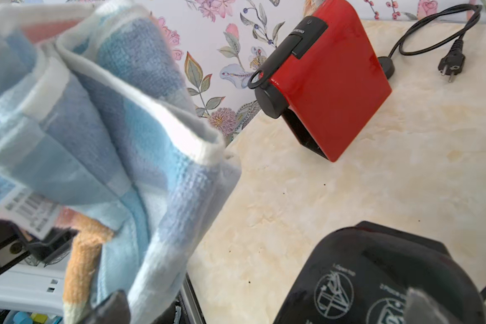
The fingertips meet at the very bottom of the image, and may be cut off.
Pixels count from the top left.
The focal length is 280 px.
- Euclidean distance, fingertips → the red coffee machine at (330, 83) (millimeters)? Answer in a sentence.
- Right now, the red coffee machine at (330, 83) is 418 mm from the gripper tips.
